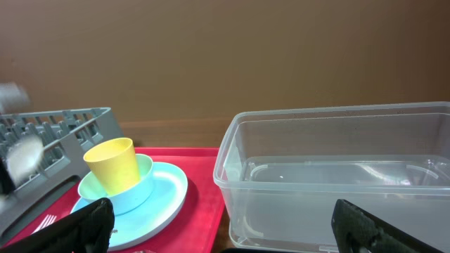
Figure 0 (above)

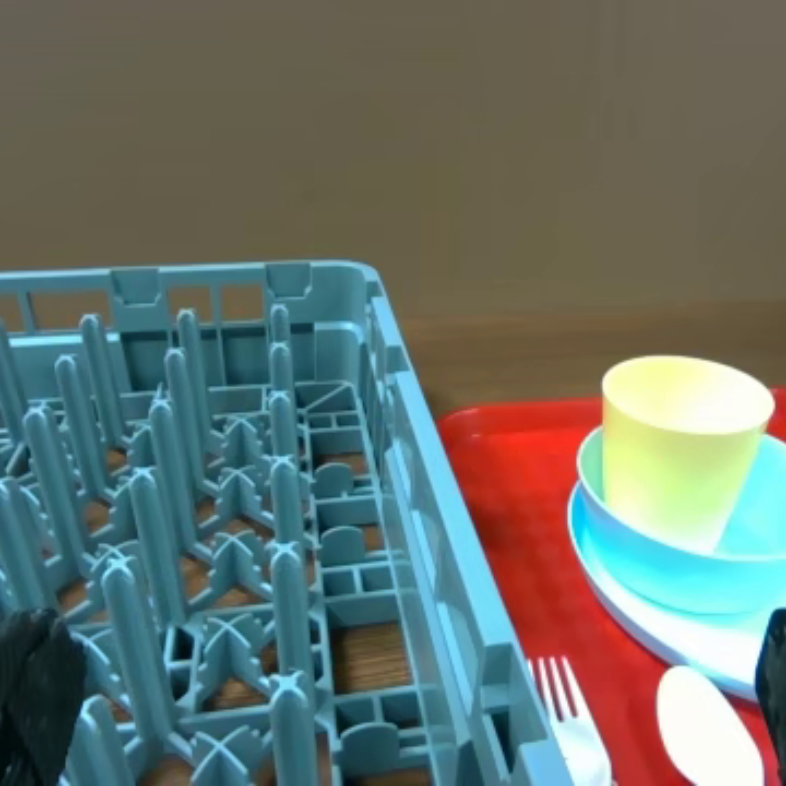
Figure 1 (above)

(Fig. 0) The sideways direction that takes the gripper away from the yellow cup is right.
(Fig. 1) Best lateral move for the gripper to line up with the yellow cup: right.
